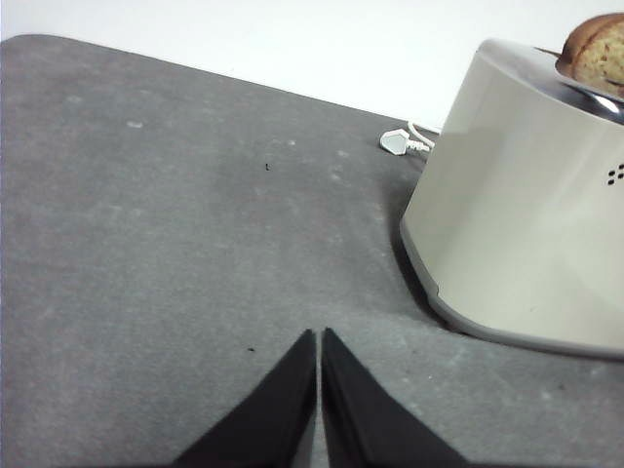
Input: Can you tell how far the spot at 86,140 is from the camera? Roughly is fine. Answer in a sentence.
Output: The z-distance from the camera to the spot at 86,140 is 417 mm.
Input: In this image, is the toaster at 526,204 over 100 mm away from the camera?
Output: yep
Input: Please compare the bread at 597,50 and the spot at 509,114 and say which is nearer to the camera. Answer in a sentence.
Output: Of the bread at 597,50 and the spot at 509,114, the shallower in depth is the spot at 509,114.
